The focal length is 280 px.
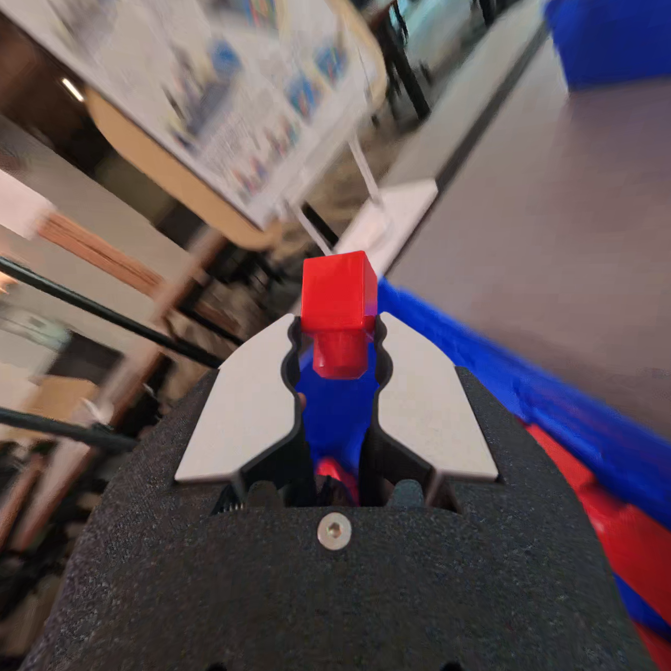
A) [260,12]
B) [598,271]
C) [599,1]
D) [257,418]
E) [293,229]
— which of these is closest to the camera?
[257,418]

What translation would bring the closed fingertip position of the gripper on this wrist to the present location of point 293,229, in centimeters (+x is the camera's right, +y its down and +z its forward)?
(-47.5, -118.4, 303.2)

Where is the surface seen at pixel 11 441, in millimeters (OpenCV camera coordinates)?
(-3339, 1089, 2899)

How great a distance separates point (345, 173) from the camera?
292.7 cm

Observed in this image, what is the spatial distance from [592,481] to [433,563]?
0.179 meters

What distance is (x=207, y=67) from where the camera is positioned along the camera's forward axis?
0.326m

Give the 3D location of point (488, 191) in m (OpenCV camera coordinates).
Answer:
(0.204, -0.193, 0.377)

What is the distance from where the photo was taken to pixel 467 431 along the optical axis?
72 mm

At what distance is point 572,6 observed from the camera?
0.297m

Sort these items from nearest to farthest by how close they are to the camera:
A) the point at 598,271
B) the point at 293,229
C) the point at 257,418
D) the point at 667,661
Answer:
the point at 257,418
the point at 667,661
the point at 598,271
the point at 293,229

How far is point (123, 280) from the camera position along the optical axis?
2129 millimetres

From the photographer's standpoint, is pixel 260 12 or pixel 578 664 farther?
pixel 260 12

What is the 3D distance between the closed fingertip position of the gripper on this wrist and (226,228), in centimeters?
29.5

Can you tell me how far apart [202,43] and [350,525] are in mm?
481

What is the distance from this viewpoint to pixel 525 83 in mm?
446

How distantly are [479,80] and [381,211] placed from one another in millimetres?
330

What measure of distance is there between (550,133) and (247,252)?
168.3 centimetres

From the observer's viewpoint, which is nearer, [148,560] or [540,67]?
[148,560]

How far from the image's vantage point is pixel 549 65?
1.406 feet

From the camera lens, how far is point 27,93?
4.402m

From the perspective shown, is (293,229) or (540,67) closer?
(540,67)

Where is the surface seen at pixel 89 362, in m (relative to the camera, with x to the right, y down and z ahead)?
(-1.766, 0.197, 2.022)

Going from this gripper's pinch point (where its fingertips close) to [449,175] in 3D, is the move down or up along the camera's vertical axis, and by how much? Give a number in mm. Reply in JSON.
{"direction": "up", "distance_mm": 251}

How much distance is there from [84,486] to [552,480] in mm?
2109

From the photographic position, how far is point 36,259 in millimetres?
4853

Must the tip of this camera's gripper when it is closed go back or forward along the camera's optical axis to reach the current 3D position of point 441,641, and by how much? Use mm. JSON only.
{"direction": "back", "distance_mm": 106}

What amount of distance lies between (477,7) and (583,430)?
4433mm
